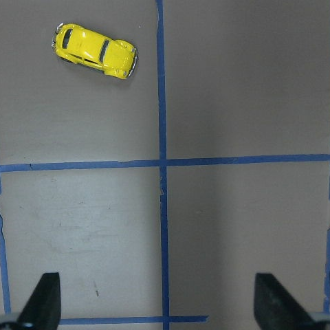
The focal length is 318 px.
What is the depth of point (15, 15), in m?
0.44
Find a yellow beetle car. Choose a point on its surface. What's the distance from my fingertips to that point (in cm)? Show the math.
Where the fingertips would meet: pixel (155, 280), depth ≈ 16.0 cm
Yellow beetle car: pixel (94, 51), depth ≈ 41.4 cm
Forward = object depth - fingertip depth = 41.4 - 16.0 = 25.4 cm
Right of the fingertips ≈ -5.9 cm
Down from the fingertips ≈ -20.5 cm
Distance = sqrt(forward^2 + right^2 + down^2) = sqrt(25.4^2 + (-5.9)^2 + (-20.5)^2) = 33.2 cm
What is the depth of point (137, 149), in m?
0.46
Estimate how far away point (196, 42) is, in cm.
43.8
